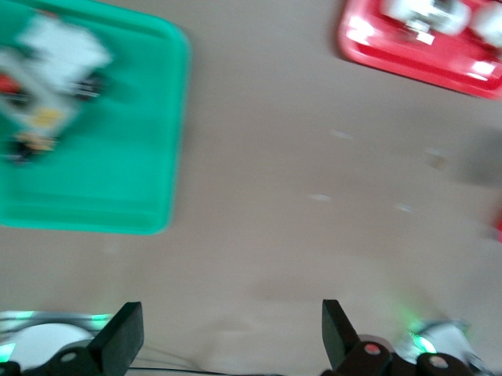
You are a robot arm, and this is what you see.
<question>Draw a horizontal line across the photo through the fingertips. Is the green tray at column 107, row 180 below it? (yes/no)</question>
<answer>No</answer>
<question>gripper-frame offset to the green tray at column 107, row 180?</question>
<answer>8.9 in to the left, 2.0 in up, 12.9 in forward</answer>
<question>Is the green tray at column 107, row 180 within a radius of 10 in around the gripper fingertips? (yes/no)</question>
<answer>No</answer>
